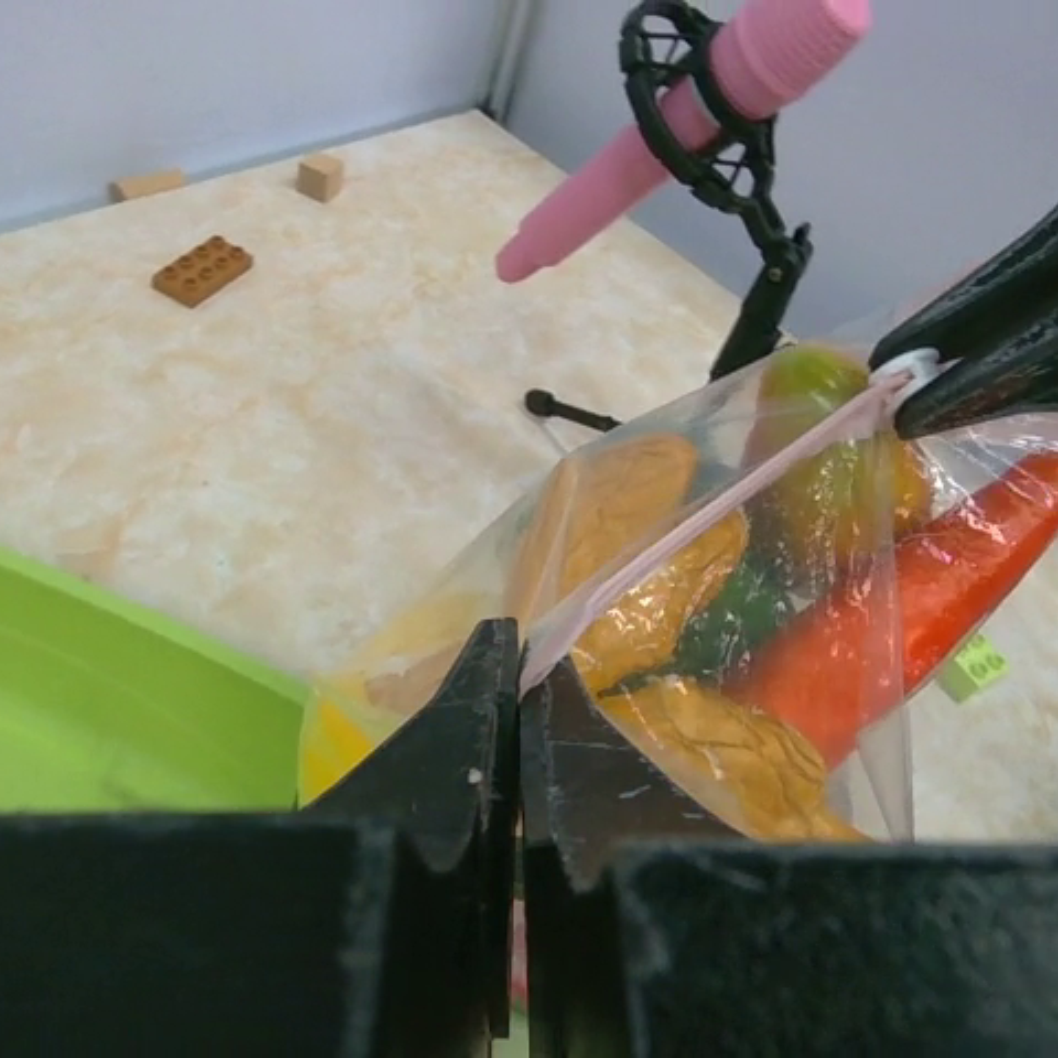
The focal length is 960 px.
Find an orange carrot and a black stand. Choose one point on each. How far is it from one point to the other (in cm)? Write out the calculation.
Orange carrot: at (818, 682), depth ~ 22.1 cm
Black stand: at (682, 65), depth ~ 41.0 cm
Offset in the image plane ~ 23.6 cm
Depth offset = 41.0 - 22.1 = 18.9 cm
Total distance = sqrt(offset in the image plane**2 + depth offset**2) = sqrt(23.6**2 + 18.9**2) = 30.2 cm
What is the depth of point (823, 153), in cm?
74.9
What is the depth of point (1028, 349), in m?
0.184
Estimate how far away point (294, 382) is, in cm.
58.9
